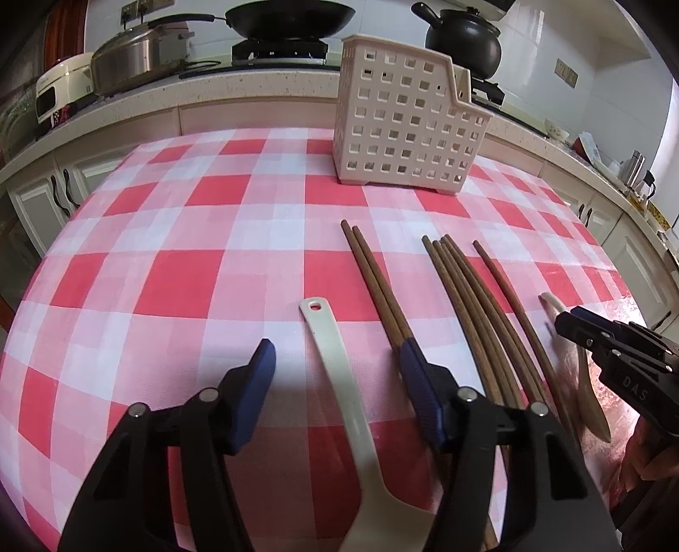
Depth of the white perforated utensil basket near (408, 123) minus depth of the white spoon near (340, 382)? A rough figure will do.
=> About 8 centimeters
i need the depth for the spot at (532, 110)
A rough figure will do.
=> About 75 centimeters
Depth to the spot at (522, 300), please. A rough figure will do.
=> About 18 centimeters
